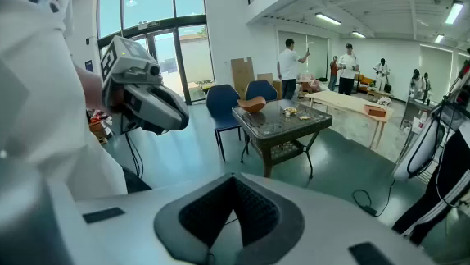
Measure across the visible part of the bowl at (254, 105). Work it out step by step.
Physical size ≈ 19.3 cm
Edges: (241, 106), (265, 102)
Apparent size = √((265 - 241)² + (106 - 102)²) = 24 px
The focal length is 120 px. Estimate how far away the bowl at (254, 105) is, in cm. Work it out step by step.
Distance = focal length · physical size / apparent size = 120 · 19.3 / 24 = 96.5 cm
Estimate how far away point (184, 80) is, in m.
3.679
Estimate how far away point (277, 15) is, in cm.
339.2
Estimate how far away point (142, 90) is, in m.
0.159
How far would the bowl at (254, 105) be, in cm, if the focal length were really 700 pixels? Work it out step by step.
Distance = focal length · physical size / apparent size = 700 · 19.3 / 24 = 562.9 cm
